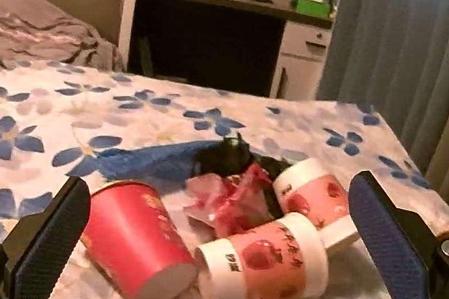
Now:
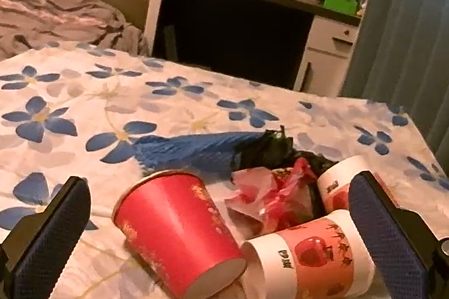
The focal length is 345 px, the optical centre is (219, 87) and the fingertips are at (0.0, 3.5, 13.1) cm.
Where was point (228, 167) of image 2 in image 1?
[187, 176]
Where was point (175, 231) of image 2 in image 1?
[126, 239]
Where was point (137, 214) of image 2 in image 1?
[92, 223]
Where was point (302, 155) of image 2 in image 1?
[259, 160]
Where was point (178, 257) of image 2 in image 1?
[129, 264]
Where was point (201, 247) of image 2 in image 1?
[149, 253]
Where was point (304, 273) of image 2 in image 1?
[253, 276]
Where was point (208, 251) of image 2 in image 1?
[156, 257]
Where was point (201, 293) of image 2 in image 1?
[156, 297]
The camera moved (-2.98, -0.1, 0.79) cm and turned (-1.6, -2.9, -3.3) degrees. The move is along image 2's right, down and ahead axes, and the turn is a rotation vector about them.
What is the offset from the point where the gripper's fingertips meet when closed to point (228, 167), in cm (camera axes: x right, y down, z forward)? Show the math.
Match in image 1: (187, 176)
Lens distortion: small
With the camera's turn undone = (187, 176) rotated by (1.6, 2.9, 3.3) degrees = (200, 164)
Shift in x = 200 - 228 = -28 px
Pixels from centre = 200 - 219 = -19 px
Depth = (focal length * move right - pixels from centre * move ahead) / shift = (345 * (-2.98) - (-19) * 0.79) / (-28) = (-1028.1 - (-15.01)) / (-28) = -1013.09 / (-28) = 36.2 cm
Right of the camera ≈ 0.9 cm
Down from the camera ≈ 8.7 cm
From the fingertips = (right, down, depth) - fingertips = (0.9, 8.7, 36.2) - (0.0, 3.5, 13.1) = (0.9, 5.2, 23.1) cm
Is that point where the fingertips would close? no
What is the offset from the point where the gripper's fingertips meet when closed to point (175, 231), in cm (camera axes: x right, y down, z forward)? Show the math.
Match in image 1: (126, 239)
Lens distortion: too large to triangulate
Depth ≈ 20.9 cm
Right of the camera ≈ -2.9 cm
Down from the camera ≈ 9.4 cm
From the fingertips = (right, down, depth) - fingertips = (-2.9, 9.4, 20.9) - (0.0, 3.5, 13.1) = (-2.9, 5.9, 7.8) cm
Is that point where the fingertips would close? no
